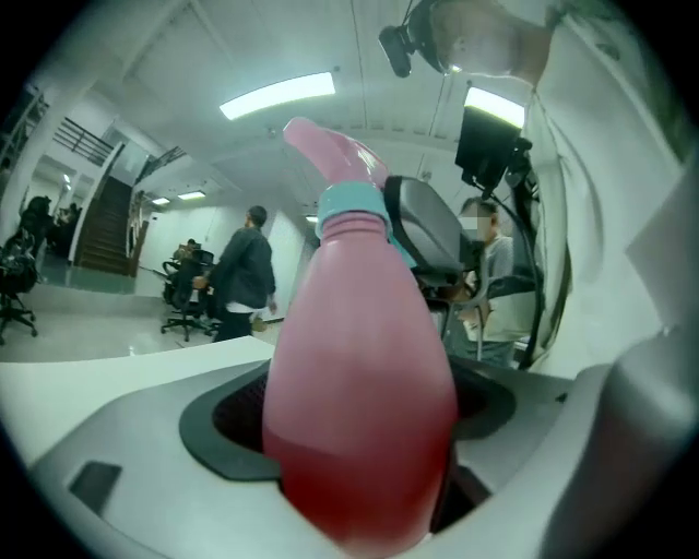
Input: Distance from the spot at (230, 316) to the spot at (230, 290), in centimeters? Leave out the unit.
Output: 19.8
Input: Distance from the spot at (238, 278) to the spot at (235, 357), in centimeters? Leave out the unit.
Output: 70.7
Input: Distance from the spot at (265, 282) to the spot at (210, 294), in centimeters? Leave out the unit.
Output: 40.5
